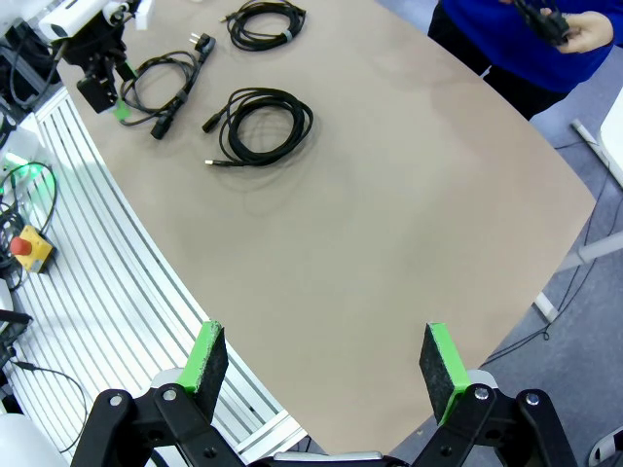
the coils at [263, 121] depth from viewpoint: 52.3 cm
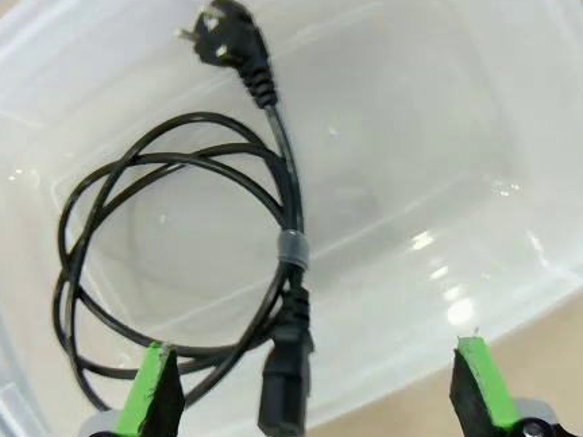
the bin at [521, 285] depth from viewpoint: 18.3 cm
